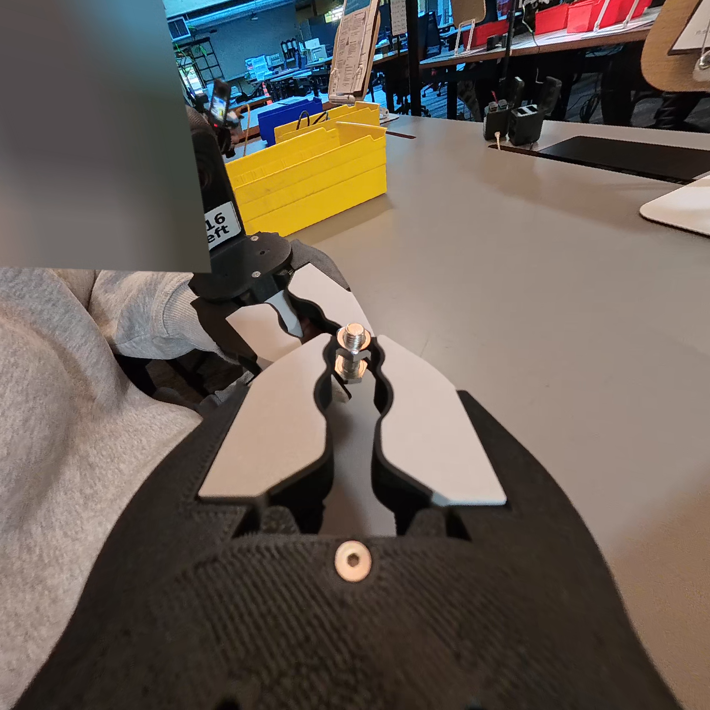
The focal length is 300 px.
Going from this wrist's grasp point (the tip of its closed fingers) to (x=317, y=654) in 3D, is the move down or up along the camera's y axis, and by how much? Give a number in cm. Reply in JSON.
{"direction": "down", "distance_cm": 4.8}

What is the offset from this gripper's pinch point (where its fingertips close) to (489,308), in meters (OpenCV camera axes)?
(0.139, -0.040, 0.162)

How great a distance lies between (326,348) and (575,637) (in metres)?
0.096

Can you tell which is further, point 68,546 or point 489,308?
point 489,308

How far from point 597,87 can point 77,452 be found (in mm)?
2407

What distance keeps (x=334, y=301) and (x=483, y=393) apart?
0.146 metres

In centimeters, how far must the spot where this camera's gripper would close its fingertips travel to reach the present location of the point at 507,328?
20.2

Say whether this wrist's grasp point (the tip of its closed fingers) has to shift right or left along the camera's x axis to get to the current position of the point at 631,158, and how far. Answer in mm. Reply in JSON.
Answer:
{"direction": "right", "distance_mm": 433}

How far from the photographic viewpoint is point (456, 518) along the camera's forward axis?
0.063m

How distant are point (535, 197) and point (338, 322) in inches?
17.62

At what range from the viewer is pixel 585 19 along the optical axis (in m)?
1.526

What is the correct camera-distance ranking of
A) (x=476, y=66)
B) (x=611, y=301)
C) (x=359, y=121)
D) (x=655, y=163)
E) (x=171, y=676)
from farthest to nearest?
1. (x=476, y=66)
2. (x=359, y=121)
3. (x=655, y=163)
4. (x=611, y=301)
5. (x=171, y=676)

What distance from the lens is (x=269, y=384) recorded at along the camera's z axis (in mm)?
97

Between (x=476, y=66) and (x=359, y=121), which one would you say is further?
(x=476, y=66)

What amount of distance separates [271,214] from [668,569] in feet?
1.908

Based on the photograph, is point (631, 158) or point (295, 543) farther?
point (631, 158)

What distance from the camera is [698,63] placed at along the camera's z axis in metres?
0.255

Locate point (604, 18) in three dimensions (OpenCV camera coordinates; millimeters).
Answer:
(1213, -1638, 1451)

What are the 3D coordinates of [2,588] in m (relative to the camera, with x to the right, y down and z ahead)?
(-0.174, 0.115, 0.147)

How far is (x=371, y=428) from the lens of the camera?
24.2 cm

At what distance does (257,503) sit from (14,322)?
27.6 cm

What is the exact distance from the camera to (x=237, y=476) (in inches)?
2.67

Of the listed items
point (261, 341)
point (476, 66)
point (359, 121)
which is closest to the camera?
point (261, 341)

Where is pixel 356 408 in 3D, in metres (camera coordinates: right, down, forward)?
(0.001, 0.046, 0.259)

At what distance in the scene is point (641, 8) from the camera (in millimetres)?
1395

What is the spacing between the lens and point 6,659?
0.133 metres

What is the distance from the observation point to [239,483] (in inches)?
2.62
